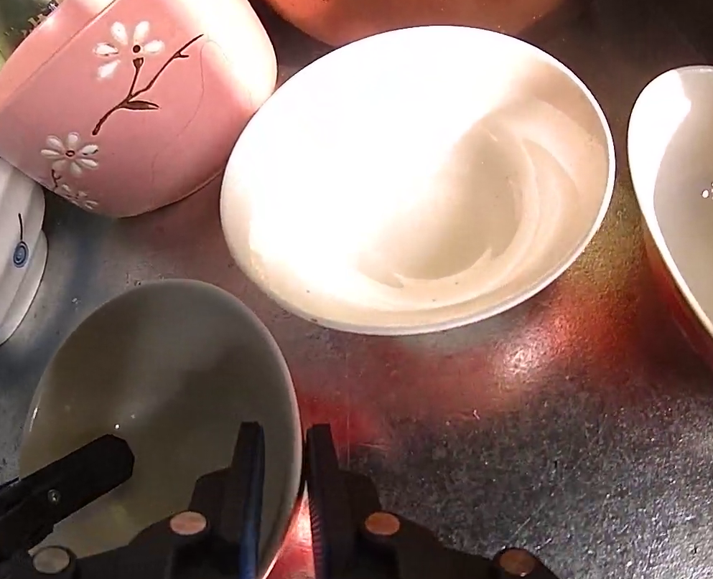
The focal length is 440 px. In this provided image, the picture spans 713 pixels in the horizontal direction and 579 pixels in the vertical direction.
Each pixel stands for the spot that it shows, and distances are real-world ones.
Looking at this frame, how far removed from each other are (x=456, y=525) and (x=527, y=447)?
1.21 inches

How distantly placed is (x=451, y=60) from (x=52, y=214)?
293 millimetres

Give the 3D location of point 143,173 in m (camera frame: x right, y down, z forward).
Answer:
(-0.092, -0.054, 0.175)

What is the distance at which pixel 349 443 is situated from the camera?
13.6cm

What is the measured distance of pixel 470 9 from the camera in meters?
0.15

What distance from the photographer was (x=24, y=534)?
0.262 feet

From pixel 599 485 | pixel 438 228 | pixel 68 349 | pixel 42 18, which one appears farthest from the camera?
pixel 42 18

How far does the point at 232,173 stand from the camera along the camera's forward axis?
5.14 inches

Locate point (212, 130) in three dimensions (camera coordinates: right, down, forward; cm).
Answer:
(-6.0, -7.1, 17.7)

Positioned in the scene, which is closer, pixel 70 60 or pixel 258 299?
pixel 70 60

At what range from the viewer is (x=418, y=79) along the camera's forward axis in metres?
0.14

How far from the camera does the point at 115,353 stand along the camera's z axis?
13.5 centimetres

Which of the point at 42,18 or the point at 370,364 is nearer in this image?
the point at 370,364

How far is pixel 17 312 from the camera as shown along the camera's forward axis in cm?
21.5

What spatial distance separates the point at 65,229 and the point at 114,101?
0.16 meters

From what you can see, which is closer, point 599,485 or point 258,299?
point 599,485

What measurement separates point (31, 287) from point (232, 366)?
192mm

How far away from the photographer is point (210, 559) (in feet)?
0.21

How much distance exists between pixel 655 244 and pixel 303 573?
13.6 centimetres

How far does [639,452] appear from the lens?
10.6cm

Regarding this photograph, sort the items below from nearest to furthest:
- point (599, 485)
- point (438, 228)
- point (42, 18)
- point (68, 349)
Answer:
point (599, 485) < point (68, 349) < point (438, 228) < point (42, 18)

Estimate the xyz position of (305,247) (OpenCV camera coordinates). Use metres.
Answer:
(-0.015, -0.013, 0.133)

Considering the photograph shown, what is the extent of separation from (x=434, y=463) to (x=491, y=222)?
83 millimetres
